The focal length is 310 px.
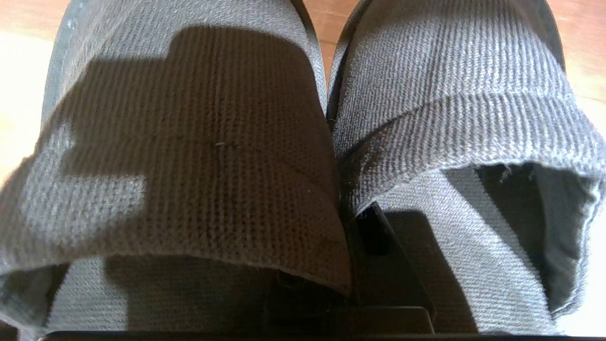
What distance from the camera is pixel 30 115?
412 mm

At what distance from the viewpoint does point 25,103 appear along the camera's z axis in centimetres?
40.7

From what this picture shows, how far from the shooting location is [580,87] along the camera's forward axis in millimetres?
410

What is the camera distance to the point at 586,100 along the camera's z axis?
41.7 cm

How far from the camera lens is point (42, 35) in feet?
1.24

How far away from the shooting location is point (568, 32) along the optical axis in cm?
38.6

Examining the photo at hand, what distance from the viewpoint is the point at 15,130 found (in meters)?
0.42

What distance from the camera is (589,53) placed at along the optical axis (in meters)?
0.40

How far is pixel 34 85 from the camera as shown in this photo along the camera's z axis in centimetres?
39.9
